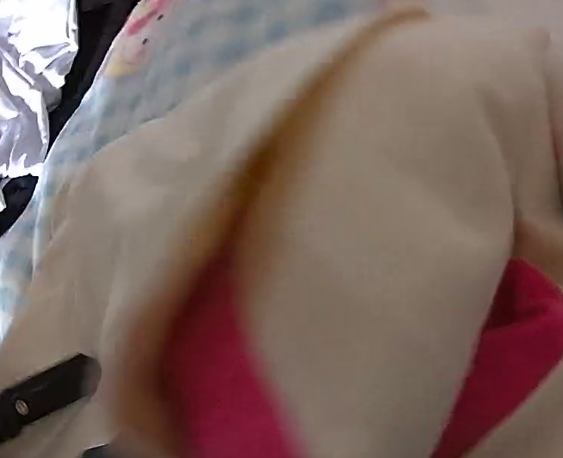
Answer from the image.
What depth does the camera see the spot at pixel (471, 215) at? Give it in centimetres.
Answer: 6.8 cm
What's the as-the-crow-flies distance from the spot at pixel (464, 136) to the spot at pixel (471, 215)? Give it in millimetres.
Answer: 14 mm
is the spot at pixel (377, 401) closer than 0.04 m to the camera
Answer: no
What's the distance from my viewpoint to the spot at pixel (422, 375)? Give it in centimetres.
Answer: 6.0 cm
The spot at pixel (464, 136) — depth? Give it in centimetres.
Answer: 7.2 cm
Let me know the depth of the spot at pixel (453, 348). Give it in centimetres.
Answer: 6.2 cm
